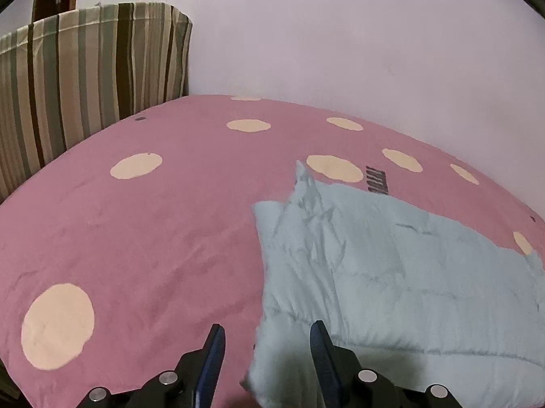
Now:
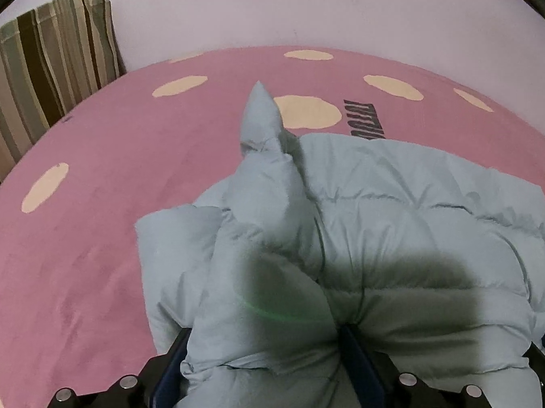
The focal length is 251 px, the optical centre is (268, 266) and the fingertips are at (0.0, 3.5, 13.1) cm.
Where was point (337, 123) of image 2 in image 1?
[359, 181]
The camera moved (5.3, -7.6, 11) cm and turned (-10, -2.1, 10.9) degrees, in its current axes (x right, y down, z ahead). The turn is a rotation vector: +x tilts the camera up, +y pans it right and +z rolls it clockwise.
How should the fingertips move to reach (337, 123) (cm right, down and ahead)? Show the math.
In image 1: (359, 181)
Lens distortion: too large to triangulate
Estimated depth ≈ 20.9 cm
Right of the camera ≈ 6.7 cm
Down from the camera ≈ -13.9 cm
Offset = (right, down, depth) − fingertips = (6.7, -13.9, 20.9) − (0.0, 3.5, 13.1) = (6.7, -17.4, 7.8) cm
If I closed now, would that point be between the fingertips? no
